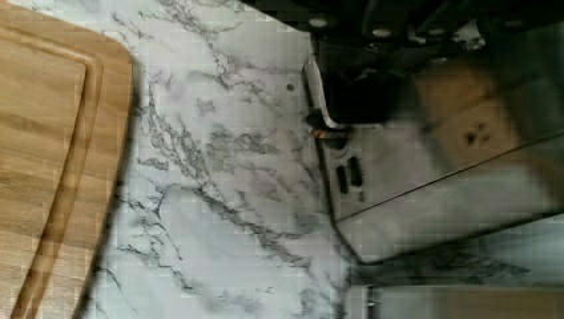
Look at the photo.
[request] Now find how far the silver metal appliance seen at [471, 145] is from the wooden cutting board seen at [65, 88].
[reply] 20.9 centimetres
